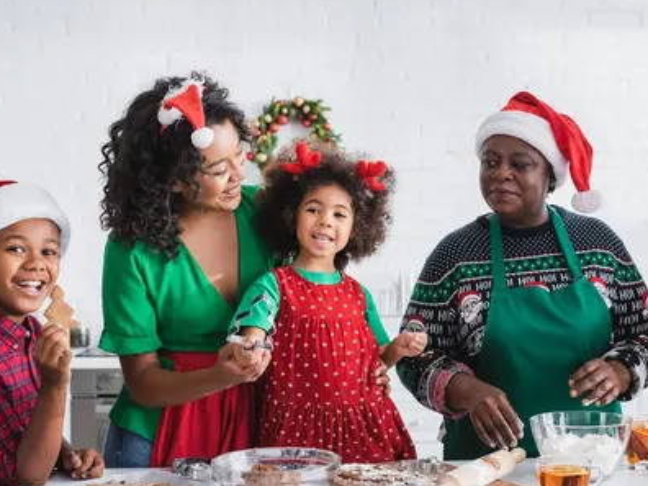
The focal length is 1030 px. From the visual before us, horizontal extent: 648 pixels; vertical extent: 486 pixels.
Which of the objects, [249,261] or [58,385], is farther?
[249,261]

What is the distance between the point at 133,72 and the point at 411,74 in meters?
1.42

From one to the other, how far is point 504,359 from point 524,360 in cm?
5

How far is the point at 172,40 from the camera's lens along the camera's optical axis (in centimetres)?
525

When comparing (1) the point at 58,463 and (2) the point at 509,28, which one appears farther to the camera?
(2) the point at 509,28

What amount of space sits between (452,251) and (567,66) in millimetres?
3018

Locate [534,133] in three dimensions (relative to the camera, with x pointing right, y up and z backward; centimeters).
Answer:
(52, 27, -253)

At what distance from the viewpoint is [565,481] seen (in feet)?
5.57

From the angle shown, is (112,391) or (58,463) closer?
(58,463)

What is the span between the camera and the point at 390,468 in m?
2.10

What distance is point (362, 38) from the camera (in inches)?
207

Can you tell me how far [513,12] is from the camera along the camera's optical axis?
17.2 ft

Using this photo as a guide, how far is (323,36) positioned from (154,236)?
312 centimetres

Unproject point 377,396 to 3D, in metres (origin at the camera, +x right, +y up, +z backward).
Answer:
(0.13, -0.37, -2.47)

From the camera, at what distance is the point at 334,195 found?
8.41 ft

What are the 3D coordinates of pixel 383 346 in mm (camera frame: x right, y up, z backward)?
(149, -256, -2556)

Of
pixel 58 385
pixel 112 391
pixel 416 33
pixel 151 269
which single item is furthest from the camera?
pixel 416 33

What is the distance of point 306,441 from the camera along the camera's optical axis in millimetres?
2365

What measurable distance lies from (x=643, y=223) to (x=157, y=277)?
11.7ft

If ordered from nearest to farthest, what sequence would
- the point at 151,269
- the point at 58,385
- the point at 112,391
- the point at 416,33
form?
the point at 58,385, the point at 151,269, the point at 112,391, the point at 416,33

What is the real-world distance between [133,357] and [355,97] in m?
3.17

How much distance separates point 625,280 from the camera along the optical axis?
2507 mm

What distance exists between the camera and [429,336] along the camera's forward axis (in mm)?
2524
